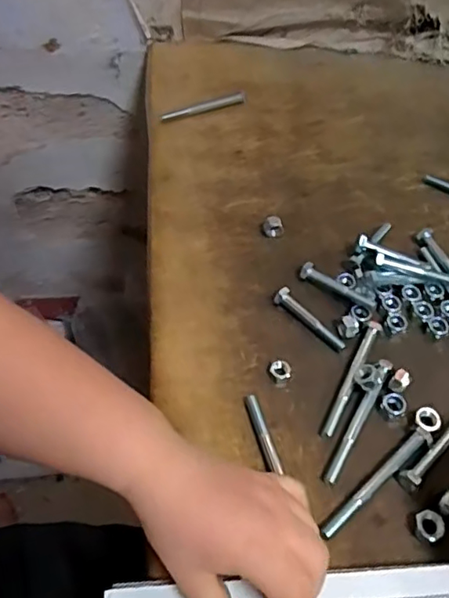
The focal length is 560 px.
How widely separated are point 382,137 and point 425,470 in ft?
1.25

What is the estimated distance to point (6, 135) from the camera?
0.84 metres

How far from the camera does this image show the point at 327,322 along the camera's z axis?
47.5 centimetres

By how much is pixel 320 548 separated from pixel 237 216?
1.042 feet

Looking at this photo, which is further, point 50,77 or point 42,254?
point 42,254

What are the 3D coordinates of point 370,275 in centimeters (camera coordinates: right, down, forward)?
(12.5, -2.1, 48.1)

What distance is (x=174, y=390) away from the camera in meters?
0.43

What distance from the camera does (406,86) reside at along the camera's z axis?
0.71 metres

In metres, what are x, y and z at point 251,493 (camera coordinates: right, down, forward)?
(0.016, 0.109, 0.326)

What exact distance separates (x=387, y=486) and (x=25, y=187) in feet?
2.45

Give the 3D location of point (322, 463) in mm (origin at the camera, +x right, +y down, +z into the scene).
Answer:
(69, 115, 406)

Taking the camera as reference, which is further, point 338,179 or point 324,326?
point 338,179

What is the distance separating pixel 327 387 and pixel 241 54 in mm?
479

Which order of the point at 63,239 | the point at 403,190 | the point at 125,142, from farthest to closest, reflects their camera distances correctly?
the point at 63,239 > the point at 125,142 > the point at 403,190

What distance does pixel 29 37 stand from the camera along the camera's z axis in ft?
2.29

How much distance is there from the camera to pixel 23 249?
104.8 cm

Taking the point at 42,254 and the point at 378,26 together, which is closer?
the point at 378,26

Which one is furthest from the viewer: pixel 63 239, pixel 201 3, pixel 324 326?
pixel 63 239

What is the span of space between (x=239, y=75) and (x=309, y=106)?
0.10 m

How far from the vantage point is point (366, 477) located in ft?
1.32

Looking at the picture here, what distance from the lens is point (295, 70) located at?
0.71 metres

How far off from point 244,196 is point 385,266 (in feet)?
0.53

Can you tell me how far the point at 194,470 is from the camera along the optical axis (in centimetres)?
32.2
